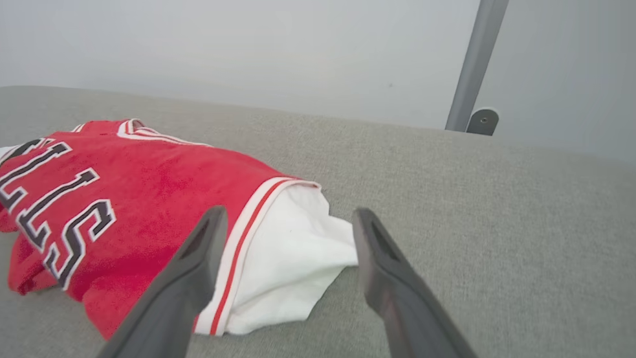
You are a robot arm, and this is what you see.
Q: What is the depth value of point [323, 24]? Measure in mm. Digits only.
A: 481
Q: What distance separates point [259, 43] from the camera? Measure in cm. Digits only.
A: 52.4
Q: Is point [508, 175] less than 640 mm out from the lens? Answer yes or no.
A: Yes.
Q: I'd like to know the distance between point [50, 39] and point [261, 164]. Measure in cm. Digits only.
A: 70.0
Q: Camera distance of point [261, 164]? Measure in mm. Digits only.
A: 255
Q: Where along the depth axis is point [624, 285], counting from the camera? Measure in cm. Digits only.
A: 23.8
